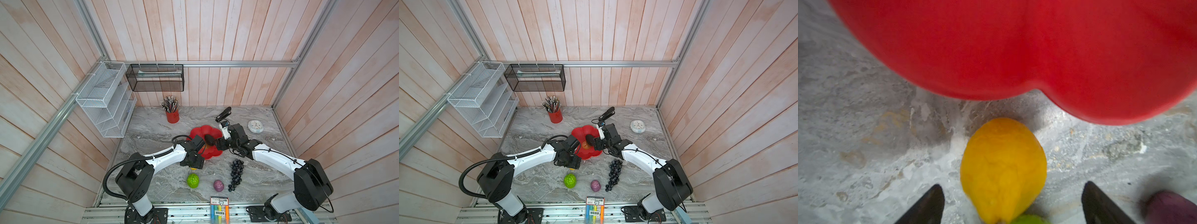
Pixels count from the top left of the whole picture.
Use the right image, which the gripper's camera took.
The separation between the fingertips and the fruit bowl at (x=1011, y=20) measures 89 millimeters.
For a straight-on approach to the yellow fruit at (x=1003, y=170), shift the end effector 4 millimeters left and 22 millimeters up.
